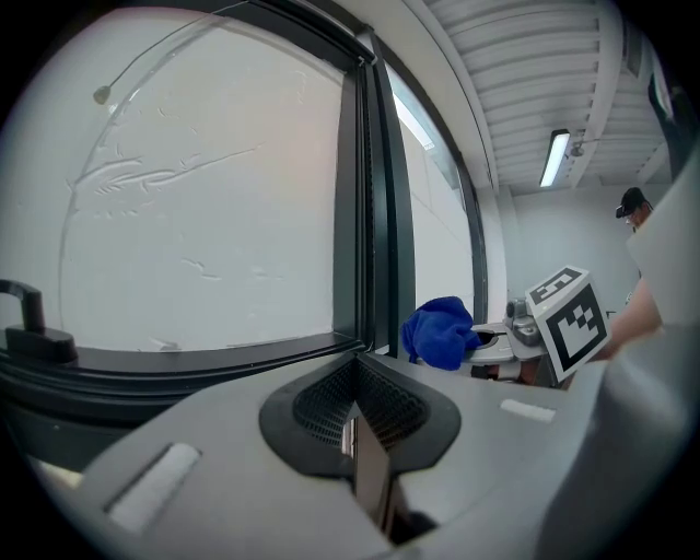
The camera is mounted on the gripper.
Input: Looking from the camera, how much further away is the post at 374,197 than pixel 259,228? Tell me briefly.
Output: Subtracting the depth of pixel 259,228 from that of the post at 374,197 gives 1.6in.
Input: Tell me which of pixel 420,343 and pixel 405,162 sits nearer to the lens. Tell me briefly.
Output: Looking at pixel 420,343 and pixel 405,162, what sits nearer the lens is pixel 420,343.
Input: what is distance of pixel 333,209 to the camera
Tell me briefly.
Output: Pixel 333,209 lies at roughly 11.3in from the camera.
